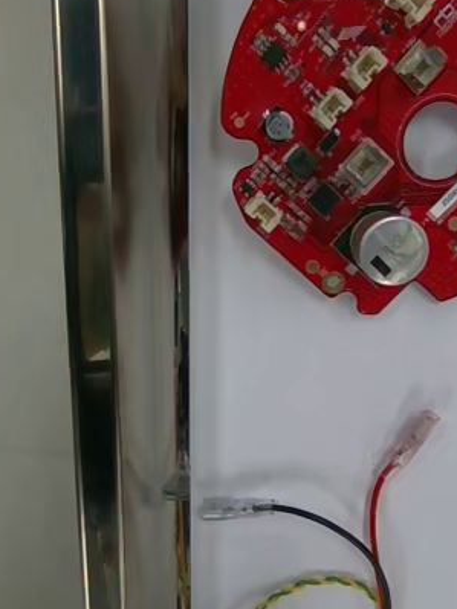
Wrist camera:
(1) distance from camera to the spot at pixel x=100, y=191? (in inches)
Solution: 5.4 inches
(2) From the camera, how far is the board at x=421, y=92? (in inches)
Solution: 5.7 inches
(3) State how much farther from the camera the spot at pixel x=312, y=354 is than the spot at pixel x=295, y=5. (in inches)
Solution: 1.0 inches
